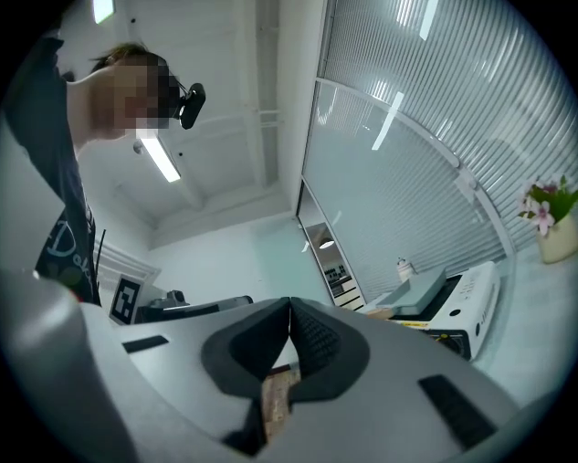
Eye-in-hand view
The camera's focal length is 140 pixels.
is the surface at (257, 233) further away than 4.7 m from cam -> Nope
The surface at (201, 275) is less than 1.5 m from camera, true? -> Nope
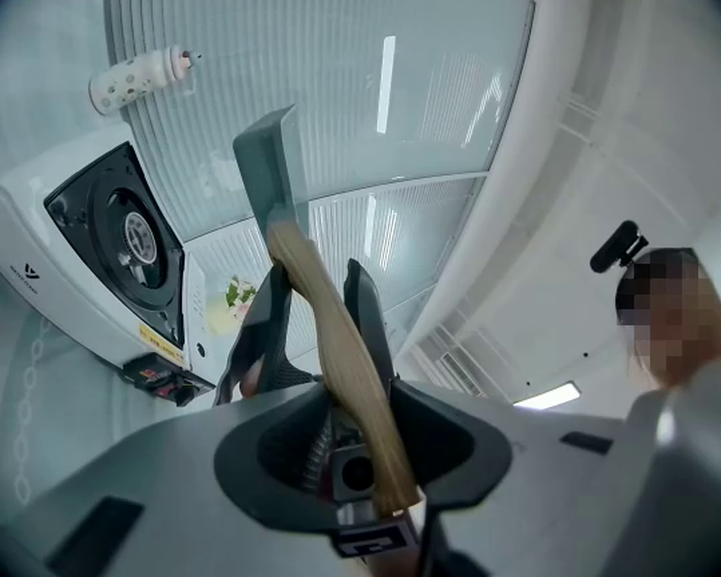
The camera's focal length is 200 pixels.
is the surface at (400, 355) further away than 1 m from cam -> Yep
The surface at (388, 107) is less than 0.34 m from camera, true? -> Nope
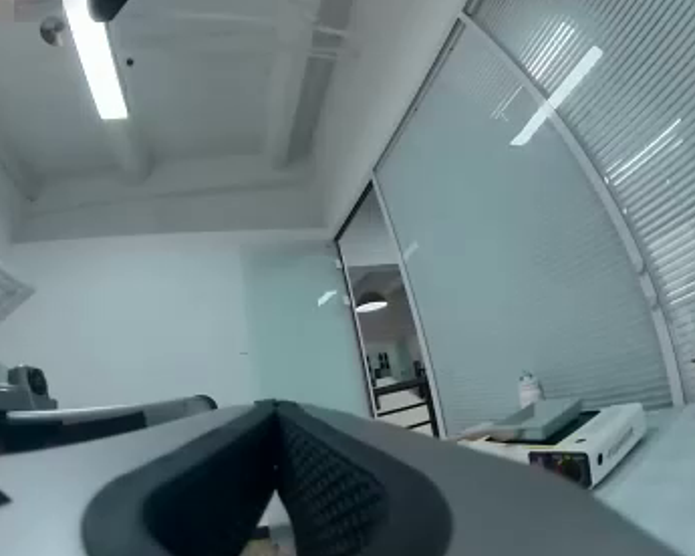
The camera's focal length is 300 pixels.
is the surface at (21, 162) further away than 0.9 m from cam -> Yep
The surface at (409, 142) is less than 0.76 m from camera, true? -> Nope
